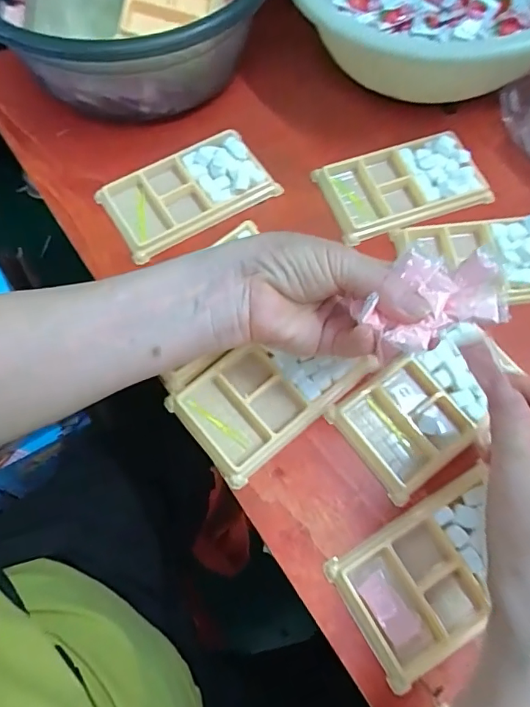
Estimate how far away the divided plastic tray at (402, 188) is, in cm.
41.0
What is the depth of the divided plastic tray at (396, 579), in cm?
30.2
